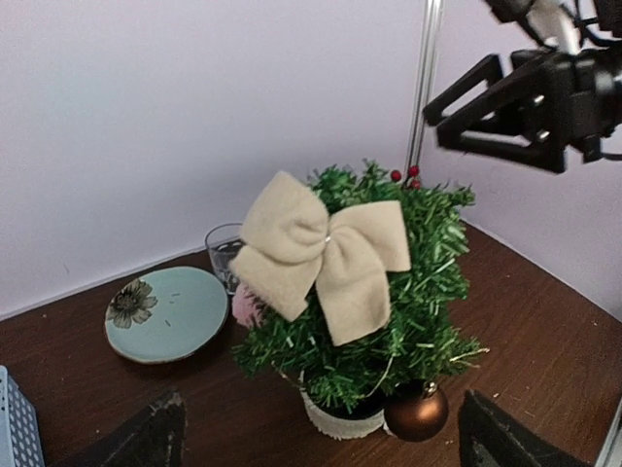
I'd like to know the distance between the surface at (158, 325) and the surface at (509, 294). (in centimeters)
They're about 59.9 cm apart.
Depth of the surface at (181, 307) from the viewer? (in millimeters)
Close to 466 mm.
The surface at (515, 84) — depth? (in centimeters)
The surface at (515, 84) sits about 14.3 cm away.
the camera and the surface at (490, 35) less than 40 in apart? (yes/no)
Yes
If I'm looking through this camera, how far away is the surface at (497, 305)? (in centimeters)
I'd estimate 50.8 cm.
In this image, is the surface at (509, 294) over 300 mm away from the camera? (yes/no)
Yes
